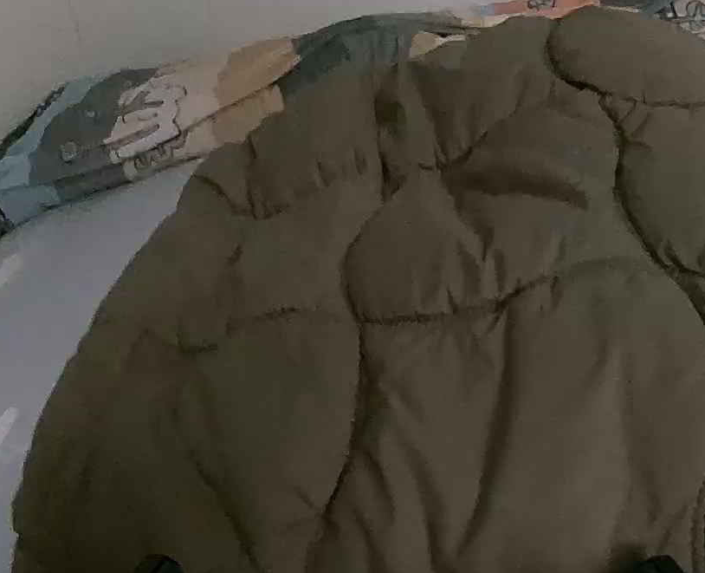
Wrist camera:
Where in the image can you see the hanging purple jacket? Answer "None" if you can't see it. None
